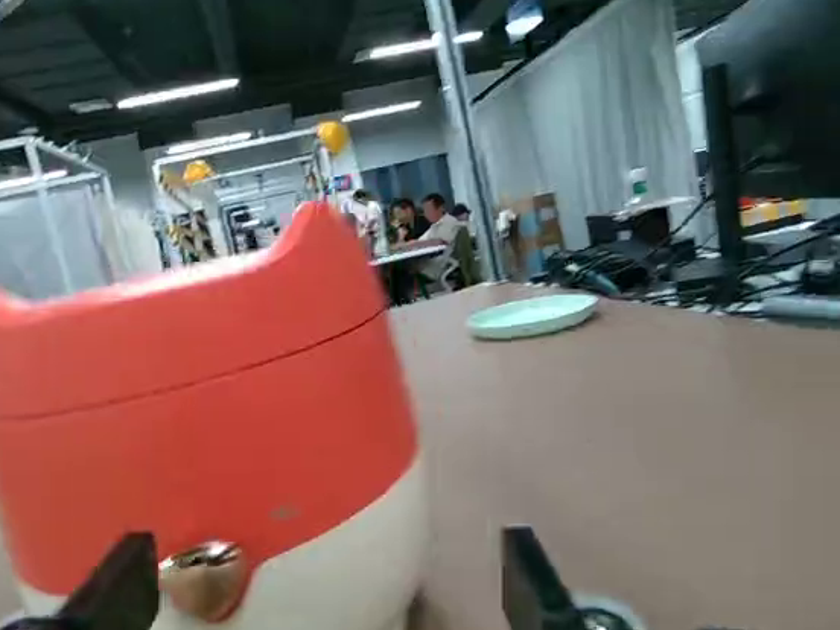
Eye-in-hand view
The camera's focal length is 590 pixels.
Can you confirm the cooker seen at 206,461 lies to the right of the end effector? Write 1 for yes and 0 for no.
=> 0
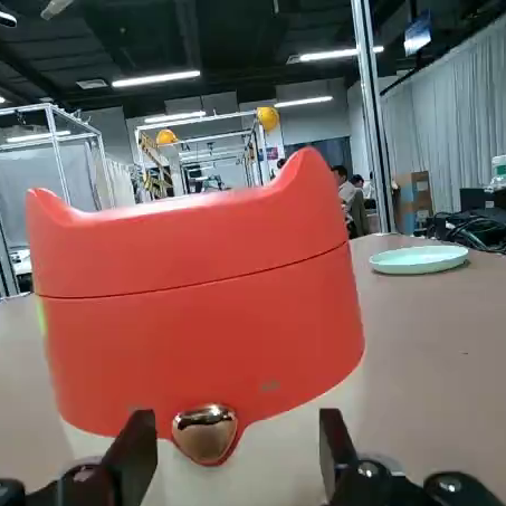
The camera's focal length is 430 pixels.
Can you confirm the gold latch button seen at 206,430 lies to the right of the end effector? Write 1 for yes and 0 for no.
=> 0
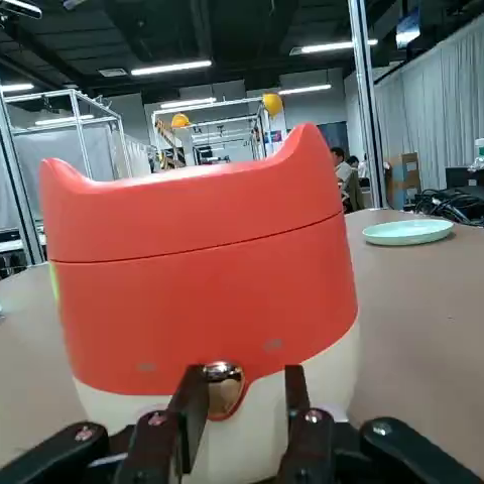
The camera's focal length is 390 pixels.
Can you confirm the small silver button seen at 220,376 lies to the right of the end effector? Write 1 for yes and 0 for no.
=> 0
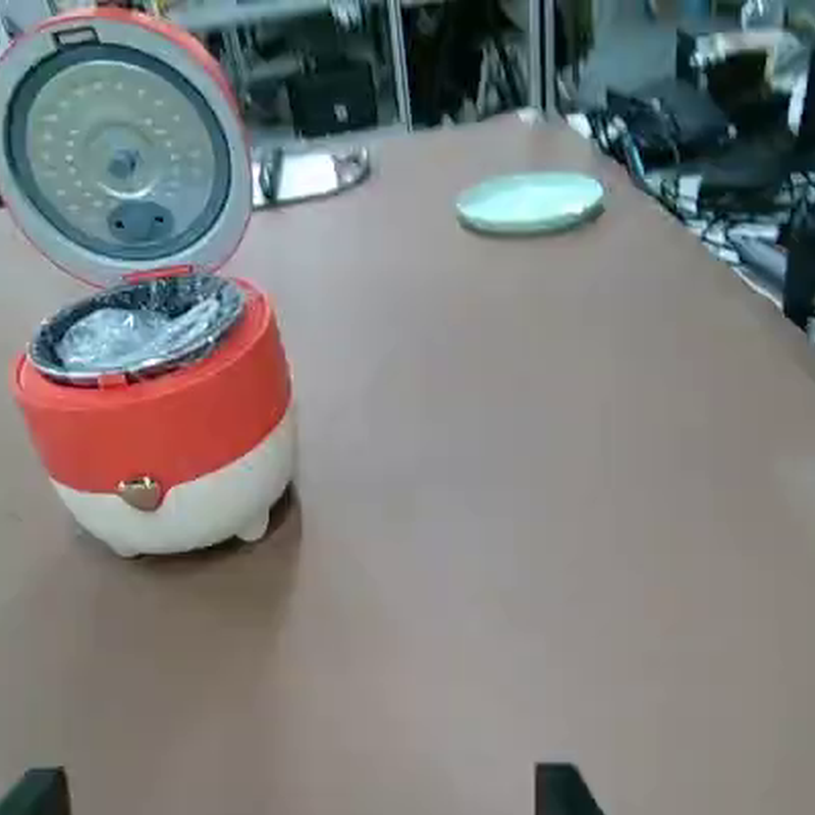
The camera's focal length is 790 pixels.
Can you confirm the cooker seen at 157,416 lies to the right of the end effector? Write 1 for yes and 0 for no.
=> 0
